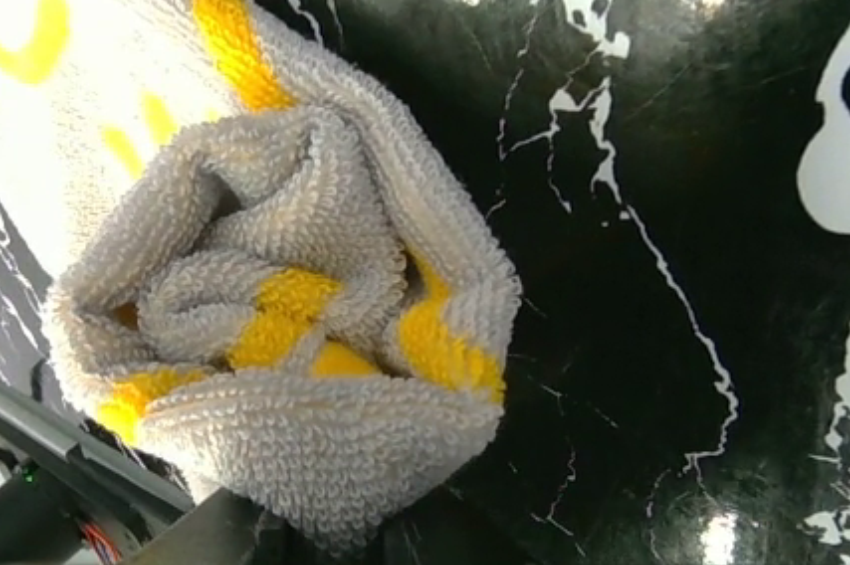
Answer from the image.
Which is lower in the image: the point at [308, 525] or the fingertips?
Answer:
The point at [308, 525].
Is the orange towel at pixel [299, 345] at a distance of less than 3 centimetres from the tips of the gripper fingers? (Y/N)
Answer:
N.
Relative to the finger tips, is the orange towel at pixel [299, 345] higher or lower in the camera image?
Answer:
Higher.
